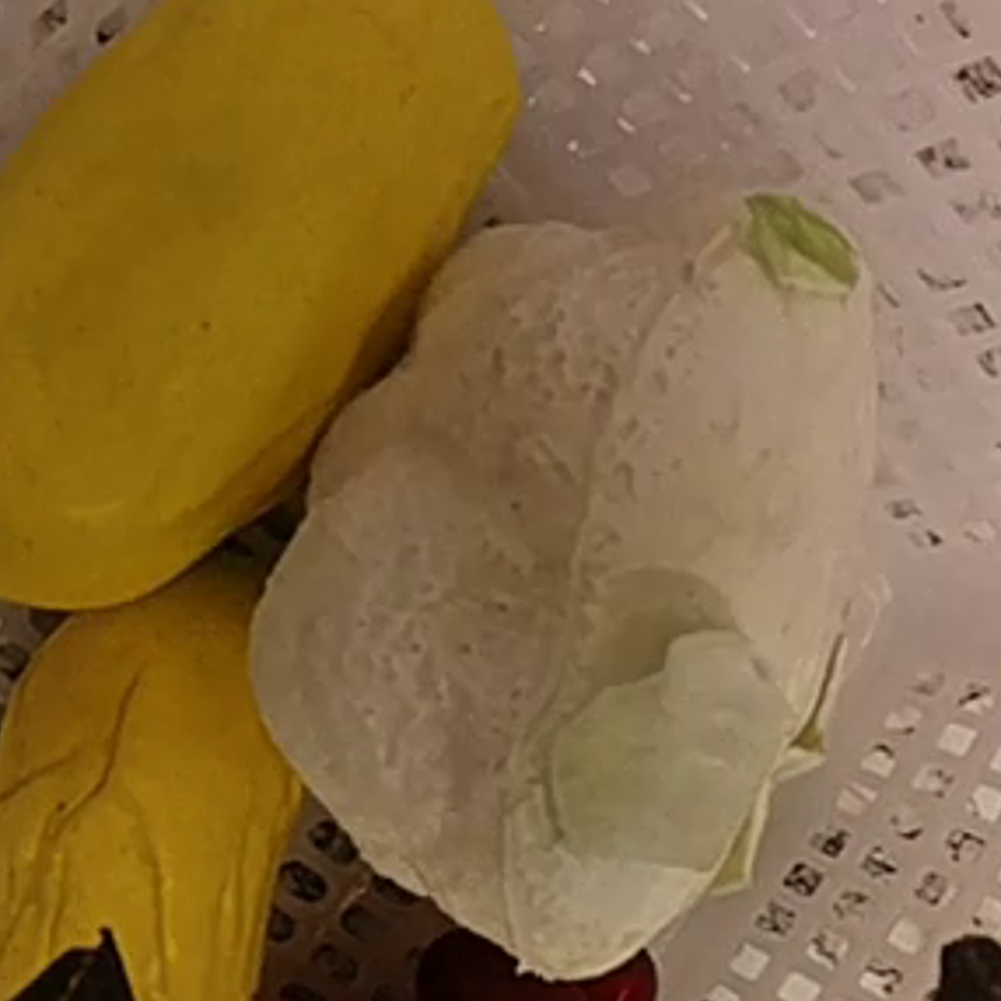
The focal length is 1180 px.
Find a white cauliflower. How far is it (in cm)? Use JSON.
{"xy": [572, 589], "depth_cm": 12.3}
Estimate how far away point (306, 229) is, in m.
0.147
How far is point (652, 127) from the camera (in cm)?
20.0
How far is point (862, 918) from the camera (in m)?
0.217
